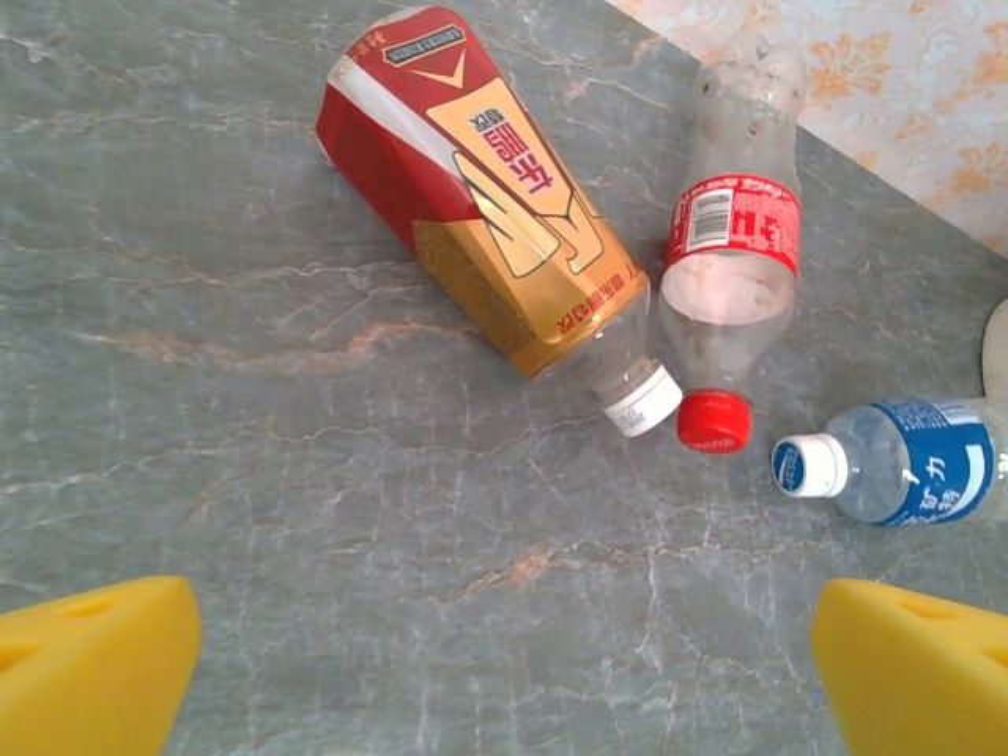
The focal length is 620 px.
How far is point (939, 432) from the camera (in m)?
0.289
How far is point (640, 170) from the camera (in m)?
0.347
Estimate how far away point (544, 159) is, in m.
0.232
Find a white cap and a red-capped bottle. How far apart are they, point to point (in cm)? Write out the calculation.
White cap: pixel (655, 400), depth ≈ 24.4 cm
Red-capped bottle: pixel (730, 282), depth ≈ 28.2 cm
Gap across the image ≈ 6.8 cm
Depth gap = 28.2 − 24.4 = 3.8 cm
Total distance = √(gap across the image² + depth gap²) = √(6.8² + 3.8²) = 7.8 cm
